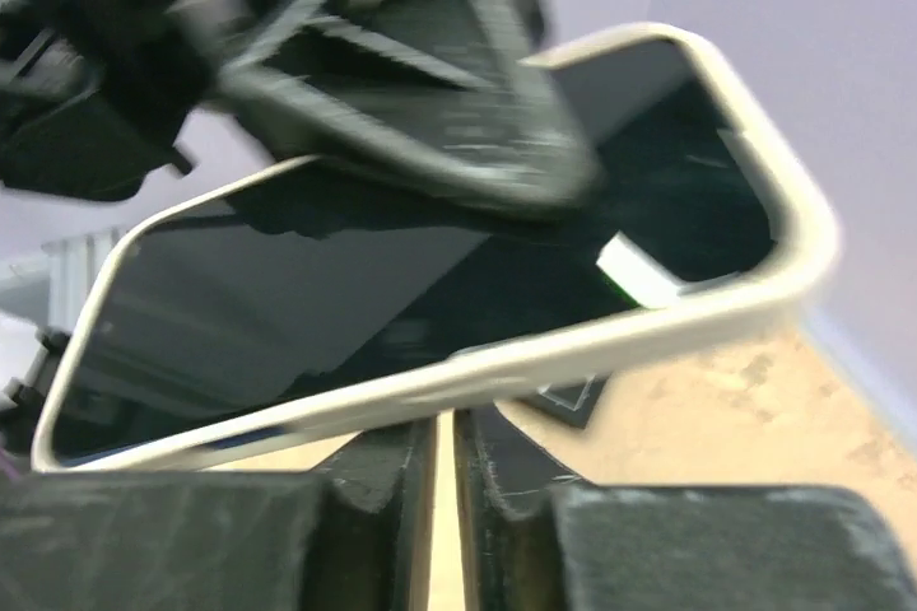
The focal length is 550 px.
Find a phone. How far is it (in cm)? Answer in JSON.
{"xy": [319, 306], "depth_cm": 10.9}
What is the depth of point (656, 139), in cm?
9.9
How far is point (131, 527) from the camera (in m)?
0.033
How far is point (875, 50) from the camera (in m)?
0.498
